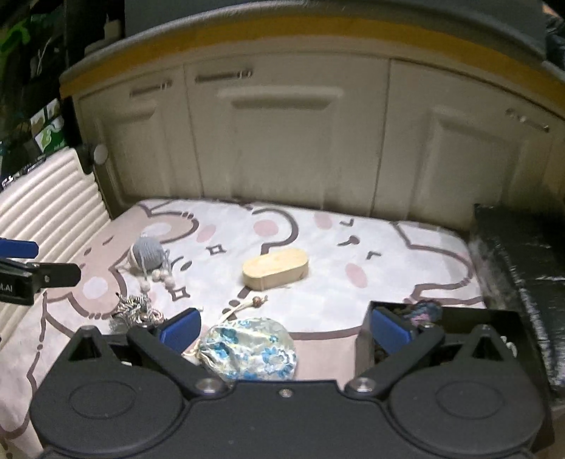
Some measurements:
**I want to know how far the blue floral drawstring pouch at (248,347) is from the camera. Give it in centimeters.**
23.3 cm

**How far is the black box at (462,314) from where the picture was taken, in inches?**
8.9 in

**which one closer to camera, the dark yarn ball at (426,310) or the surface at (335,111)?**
the dark yarn ball at (426,310)

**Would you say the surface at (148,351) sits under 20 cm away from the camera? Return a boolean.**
true

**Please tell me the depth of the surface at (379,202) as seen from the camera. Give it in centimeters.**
45.2 cm

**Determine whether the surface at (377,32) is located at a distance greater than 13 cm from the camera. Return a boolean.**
true

